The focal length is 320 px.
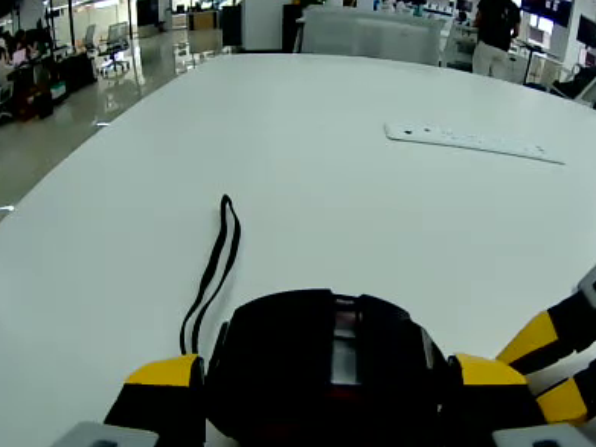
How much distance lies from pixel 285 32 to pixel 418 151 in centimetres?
476.8

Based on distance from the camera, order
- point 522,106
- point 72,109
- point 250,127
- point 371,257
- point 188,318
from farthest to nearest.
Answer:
point 72,109 > point 522,106 > point 250,127 > point 371,257 > point 188,318

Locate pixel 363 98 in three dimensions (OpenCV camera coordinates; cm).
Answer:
(11.1, -21.8, 52.4)

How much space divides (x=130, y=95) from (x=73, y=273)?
12.082 feet

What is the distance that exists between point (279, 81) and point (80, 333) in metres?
0.578

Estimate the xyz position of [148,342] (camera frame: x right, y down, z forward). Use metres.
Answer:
(-0.094, 0.073, 0.175)

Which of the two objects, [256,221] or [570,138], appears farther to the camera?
[570,138]

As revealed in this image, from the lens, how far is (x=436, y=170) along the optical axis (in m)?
0.331

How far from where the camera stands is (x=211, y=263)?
8.64 inches

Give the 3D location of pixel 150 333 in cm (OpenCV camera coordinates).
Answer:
(-9.4, 6.8, 17.9)

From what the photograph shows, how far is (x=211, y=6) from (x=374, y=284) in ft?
20.492

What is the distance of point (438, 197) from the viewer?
0.291m

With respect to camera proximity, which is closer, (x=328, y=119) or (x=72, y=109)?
(x=328, y=119)

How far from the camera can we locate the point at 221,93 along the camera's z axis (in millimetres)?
550

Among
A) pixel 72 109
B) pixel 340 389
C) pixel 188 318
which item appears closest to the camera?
pixel 340 389

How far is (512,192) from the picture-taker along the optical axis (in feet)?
0.978

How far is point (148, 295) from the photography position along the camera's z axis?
0.664 ft

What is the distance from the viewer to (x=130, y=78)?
3.685 meters

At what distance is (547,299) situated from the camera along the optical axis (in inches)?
7.30

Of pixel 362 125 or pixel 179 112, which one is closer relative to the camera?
pixel 362 125

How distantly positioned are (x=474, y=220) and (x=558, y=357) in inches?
6.43

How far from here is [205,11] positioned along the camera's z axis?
476.9cm

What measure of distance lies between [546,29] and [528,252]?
3.841 metres
